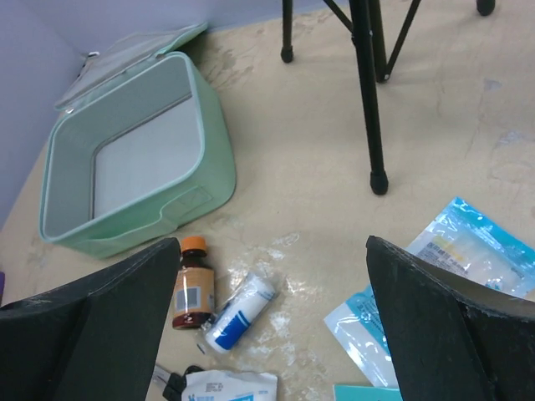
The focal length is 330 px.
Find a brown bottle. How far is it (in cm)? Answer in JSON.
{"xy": [192, 284], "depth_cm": 34.5}
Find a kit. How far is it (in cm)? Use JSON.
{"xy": [125, 159], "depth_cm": 52.4}
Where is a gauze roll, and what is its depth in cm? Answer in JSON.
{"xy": [241, 311], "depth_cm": 32.6}
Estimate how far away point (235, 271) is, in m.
0.379
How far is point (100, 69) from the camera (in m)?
0.520
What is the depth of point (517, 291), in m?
0.266
